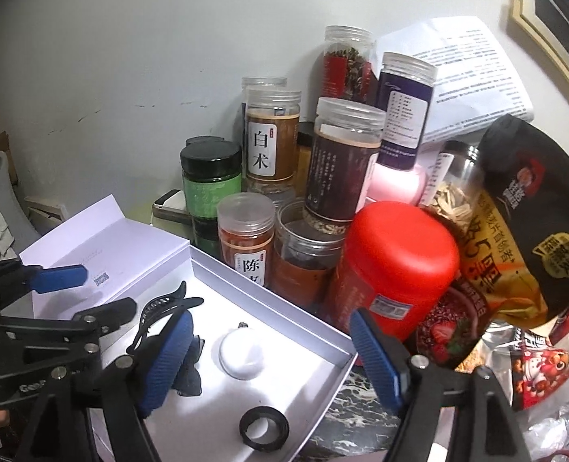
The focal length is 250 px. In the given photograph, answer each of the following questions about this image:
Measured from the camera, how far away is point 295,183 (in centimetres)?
30.0

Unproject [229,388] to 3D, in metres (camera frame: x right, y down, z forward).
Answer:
(-0.052, 0.153, 0.203)

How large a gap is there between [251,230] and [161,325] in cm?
15.5

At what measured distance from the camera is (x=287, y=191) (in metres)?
0.293

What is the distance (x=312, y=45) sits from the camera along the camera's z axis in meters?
0.269

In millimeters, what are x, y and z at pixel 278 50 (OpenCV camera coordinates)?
(-5, -253, 281)

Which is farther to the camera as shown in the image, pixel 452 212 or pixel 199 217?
pixel 199 217

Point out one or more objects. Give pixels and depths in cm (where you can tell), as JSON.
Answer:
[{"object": "white case", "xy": [241, 354], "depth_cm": 20.3}, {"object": "black ring", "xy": [264, 426]}]

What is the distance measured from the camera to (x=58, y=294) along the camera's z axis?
0.207 m

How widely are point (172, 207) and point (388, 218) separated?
0.338 metres

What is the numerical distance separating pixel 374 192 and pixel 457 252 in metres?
0.099

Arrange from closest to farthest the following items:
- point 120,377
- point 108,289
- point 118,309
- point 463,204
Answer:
point 120,377
point 118,309
point 463,204
point 108,289

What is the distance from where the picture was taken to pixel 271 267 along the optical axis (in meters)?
0.277

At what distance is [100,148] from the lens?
0.426m

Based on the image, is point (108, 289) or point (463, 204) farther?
point (108, 289)

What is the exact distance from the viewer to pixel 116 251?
0.282 meters

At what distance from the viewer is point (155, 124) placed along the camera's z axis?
0.378 metres

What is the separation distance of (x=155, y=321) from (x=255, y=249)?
0.480 feet
